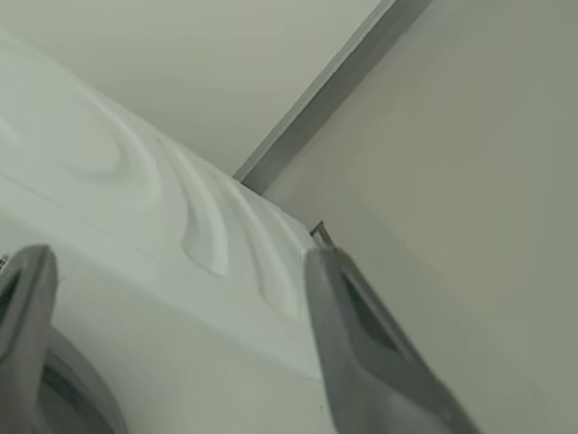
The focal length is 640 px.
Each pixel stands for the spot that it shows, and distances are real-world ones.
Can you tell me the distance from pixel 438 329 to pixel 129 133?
1.443 ft

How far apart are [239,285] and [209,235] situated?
3.35 inches

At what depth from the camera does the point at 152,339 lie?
1.659ft

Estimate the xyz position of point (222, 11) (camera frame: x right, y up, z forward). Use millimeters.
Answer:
(-105, 319, 1019)

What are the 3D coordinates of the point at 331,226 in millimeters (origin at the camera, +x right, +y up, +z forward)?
(60, -13, 1015)

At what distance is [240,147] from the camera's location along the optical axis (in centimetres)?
113.7

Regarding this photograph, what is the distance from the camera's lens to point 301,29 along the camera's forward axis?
3.527ft

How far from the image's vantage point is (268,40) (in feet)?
3.499

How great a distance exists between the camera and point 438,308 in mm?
780

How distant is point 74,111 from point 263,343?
362 millimetres

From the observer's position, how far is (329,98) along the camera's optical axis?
1242mm

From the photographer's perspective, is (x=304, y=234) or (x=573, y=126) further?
(x=304, y=234)

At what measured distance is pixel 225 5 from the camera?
1016 mm

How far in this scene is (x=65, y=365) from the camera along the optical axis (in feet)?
1.509

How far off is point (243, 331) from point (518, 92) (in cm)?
52.5

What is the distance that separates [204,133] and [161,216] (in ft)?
1.592

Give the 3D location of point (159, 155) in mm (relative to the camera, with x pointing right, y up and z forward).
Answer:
(-167, 81, 821)

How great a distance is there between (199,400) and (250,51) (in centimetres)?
66.6

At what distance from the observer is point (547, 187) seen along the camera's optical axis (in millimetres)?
767
